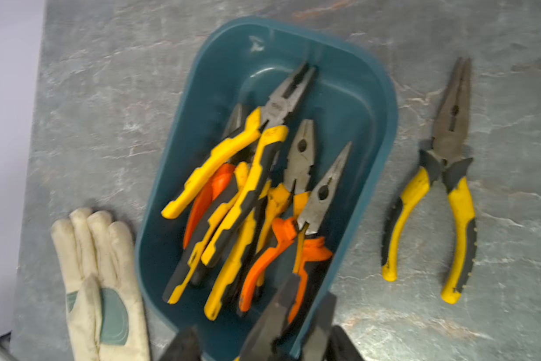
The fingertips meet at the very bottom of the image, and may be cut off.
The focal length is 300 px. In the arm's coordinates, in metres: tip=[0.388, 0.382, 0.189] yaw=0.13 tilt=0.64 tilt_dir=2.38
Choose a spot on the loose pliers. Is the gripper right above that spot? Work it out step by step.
Loose pliers: at (444, 177)
Where the gripper would land: (330, 264)
Offset right in the image ≈ 0.072 m
Offset up in the image ≈ 0.055 m
Image right, in the arm's axes = (cos(yaw), sin(yaw)) = (cos(0.13), sin(0.13)) = (0.992, 0.130)
Image up, in the arm's axes = (-sin(yaw), cos(yaw)) = (-0.130, 0.992)
Move = offset right · image right + offset up · image up = 0.072 · (0.992, 0.130) + 0.055 · (-0.130, 0.992) = (0.064, 0.064) m
Goal = tip + move = (0.388, 0.382) + (0.064, 0.064) = (0.452, 0.446) m
Distance to move = √(0.064² + 0.064²) = 0.091 m
Lined up (within 0.02 m)? 0.091 ≥ 0.02, so no
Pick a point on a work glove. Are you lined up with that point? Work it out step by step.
Work glove: at (99, 278)
Where the gripper would land: (330, 264)
Offset right in the image ≈ -0.302 m
Offset up in the image ≈ -0.064 m
Image right, in the arm's axes = (cos(yaw), sin(yaw)) = (cos(0.13), sin(0.13)) = (0.992, 0.130)
Image up, in the arm's axes = (-sin(yaw), cos(yaw)) = (-0.130, 0.992)
Move = offset right · image right + offset up · image up = -0.302 · (0.992, 0.130) + (-0.064) · (-0.130, 0.992) = (-0.291, -0.103) m
Goal = tip + move = (0.388, 0.382) + (-0.291, -0.103) = (0.097, 0.279) m
Distance to move = √((-0.291)² + (-0.103)²) = 0.309 m
Lined up (within 0.02 m)? 0.309 ≥ 0.02, so no
